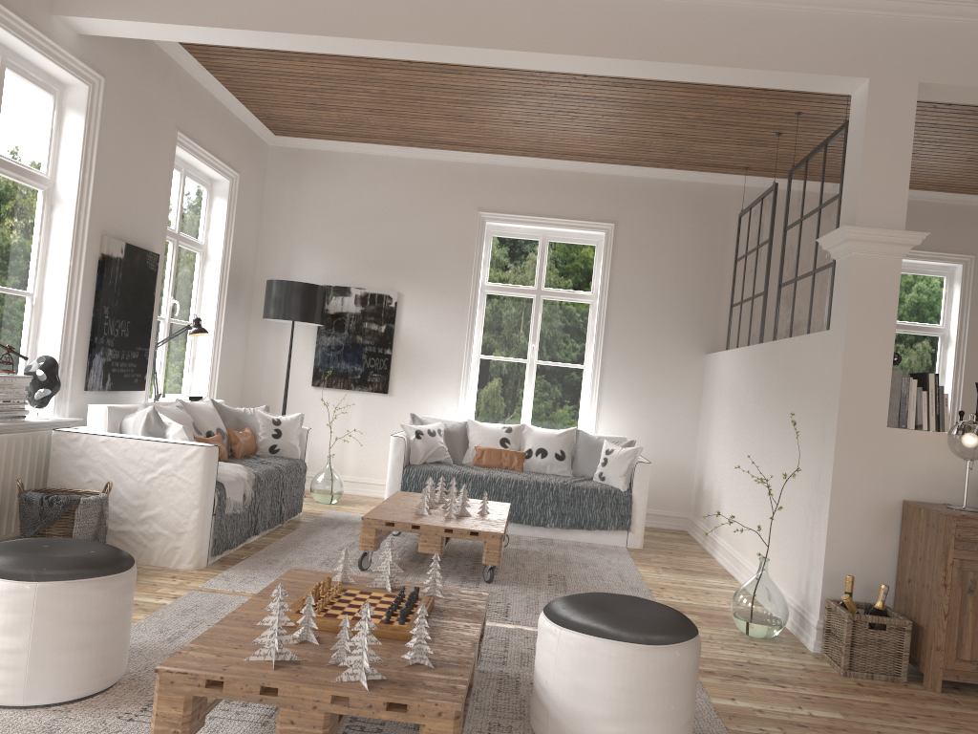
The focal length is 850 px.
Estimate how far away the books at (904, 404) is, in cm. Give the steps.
Edge pixels: (907, 373), (902, 428)
Actual span ≈ 26.5 cm
Span in the image = √((907 − 902)² + (428 − 373)²) = 55 px
Depth = focal length × actual span ÷ span in the image = 850 × 26.5 ÷ 55 = 409.5 cm
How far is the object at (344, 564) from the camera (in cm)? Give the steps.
Edge pixels: (345, 546), (353, 584)
Actual span ≈ 14.5 cm
Span in the image = √((353 − 345)² + (584 − 546)²) = 39 px
Depth = focal length × actual span ÷ span in the image = 850 × 14.5 ÷ 39 = 316.0 cm
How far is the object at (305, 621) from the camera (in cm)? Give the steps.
Edge pixels: (311, 592), (315, 644)
Actual span ≈ 15.3 cm
Span in the image = √((315 − 311)² + (644 − 592)²) = 52 px
Depth = focal length × actual span ÷ span in the image = 850 × 15.3 ÷ 52 = 250.1 cm
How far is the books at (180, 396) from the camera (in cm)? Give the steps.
Edge pixels: (163, 397), (207, 397)
Actual span ≈ 32.9 cm
Span in the image = 207 − 163 = 44 px
Depth = focal length × actual span ÷ span in the image = 850 × 32.9 ÷ 44 = 635.6 cm
